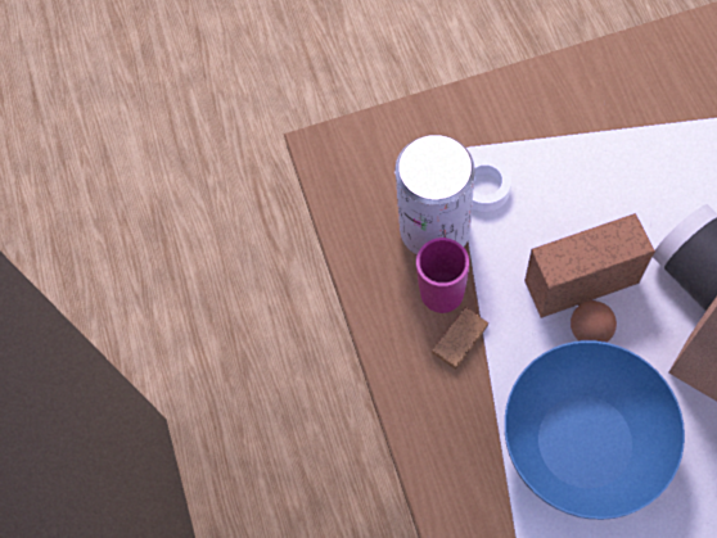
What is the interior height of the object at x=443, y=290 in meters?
0.07 m
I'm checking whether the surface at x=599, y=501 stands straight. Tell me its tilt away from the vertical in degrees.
45 degrees
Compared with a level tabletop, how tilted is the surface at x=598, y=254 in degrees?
0 degrees
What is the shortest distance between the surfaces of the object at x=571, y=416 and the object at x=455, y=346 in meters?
0.06 m
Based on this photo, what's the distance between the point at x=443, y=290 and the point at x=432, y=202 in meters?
0.08 m
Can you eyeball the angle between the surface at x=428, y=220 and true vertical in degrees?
0 degrees
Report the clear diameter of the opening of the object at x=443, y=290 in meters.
0.04 m
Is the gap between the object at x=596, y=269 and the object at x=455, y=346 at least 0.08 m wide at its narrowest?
no
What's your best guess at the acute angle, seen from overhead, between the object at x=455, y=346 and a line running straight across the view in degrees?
52 degrees
